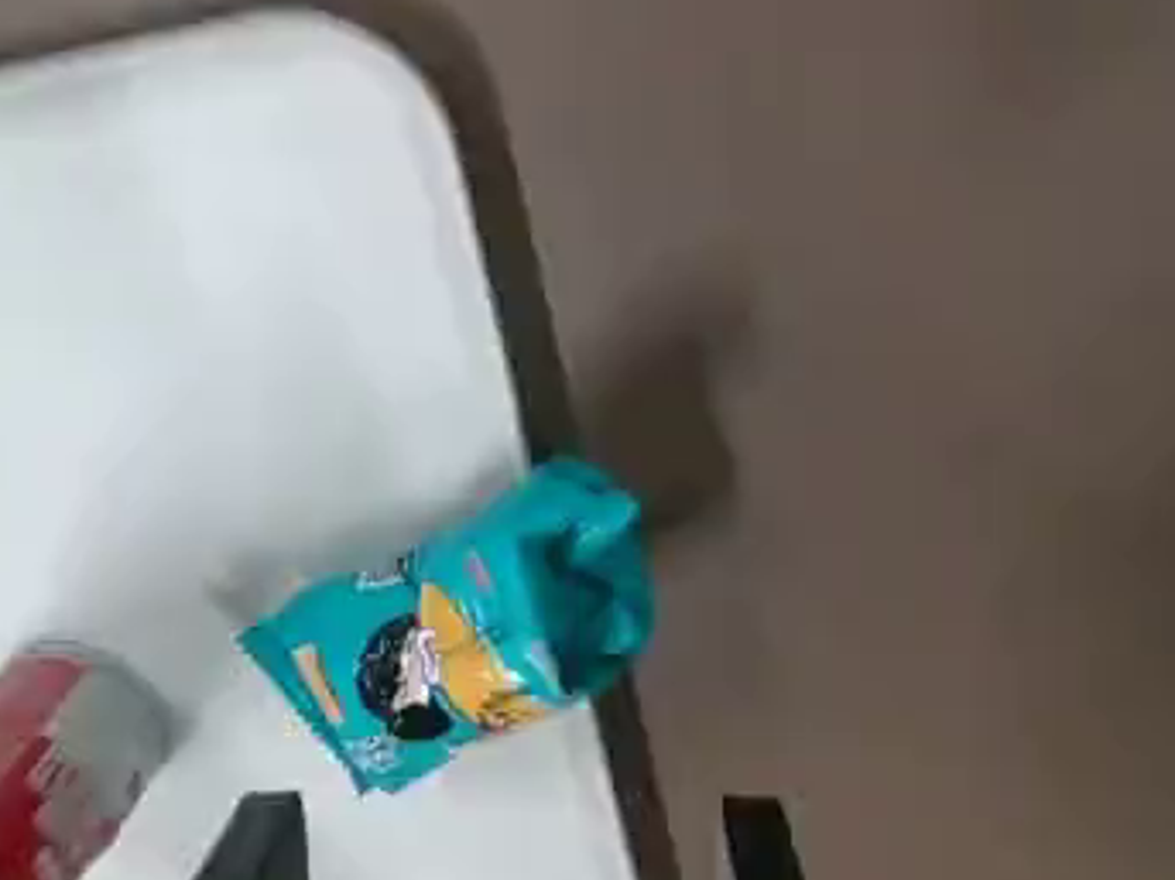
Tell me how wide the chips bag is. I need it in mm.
46 mm, roughly.
